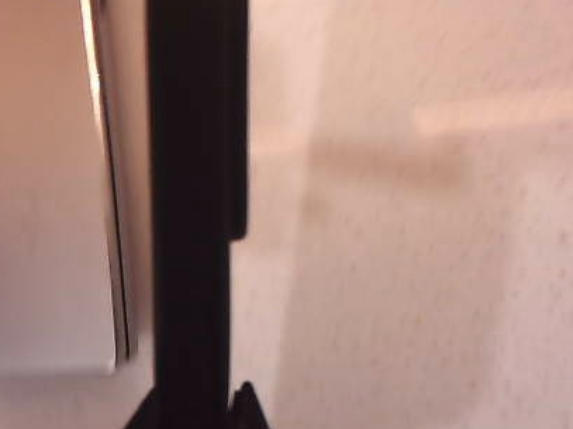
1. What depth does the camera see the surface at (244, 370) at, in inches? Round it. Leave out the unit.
9
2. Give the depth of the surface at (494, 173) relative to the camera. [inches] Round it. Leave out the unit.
8
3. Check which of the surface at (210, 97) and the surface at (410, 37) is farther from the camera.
surface at (410, 37)
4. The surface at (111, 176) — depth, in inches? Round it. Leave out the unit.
8
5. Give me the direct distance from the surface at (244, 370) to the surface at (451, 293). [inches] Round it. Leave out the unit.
3
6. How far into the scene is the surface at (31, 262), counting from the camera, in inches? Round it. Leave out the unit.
9
